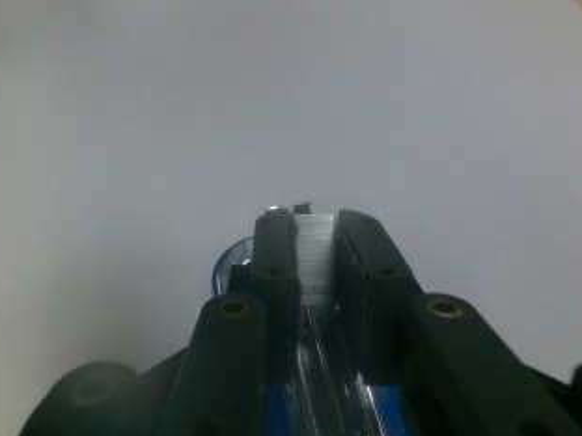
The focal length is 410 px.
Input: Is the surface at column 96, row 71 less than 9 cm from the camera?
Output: Nope
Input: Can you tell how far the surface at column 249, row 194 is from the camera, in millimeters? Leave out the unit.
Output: 175
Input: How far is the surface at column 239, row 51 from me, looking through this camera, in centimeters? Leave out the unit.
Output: 22.1
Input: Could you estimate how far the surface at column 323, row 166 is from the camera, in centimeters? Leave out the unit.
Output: 18.3
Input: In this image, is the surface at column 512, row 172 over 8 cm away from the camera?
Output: Yep
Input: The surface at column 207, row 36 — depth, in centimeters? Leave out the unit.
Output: 22.7
